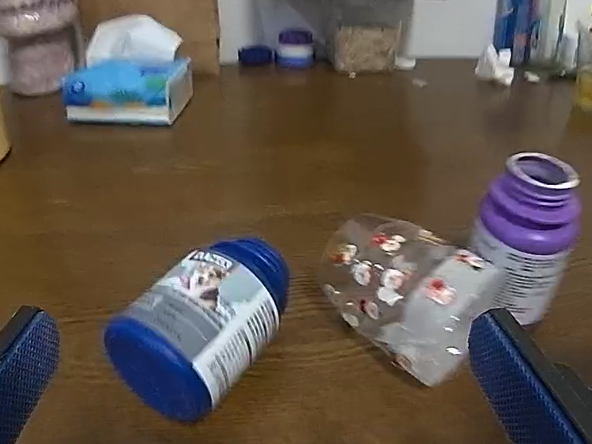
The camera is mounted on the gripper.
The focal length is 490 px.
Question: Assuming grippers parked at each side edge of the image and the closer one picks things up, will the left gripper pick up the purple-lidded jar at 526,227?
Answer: no

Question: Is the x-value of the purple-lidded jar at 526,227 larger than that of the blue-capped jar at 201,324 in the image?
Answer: yes

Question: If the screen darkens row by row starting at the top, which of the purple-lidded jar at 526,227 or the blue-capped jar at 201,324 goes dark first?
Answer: the purple-lidded jar

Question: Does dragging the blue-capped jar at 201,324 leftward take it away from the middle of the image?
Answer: yes

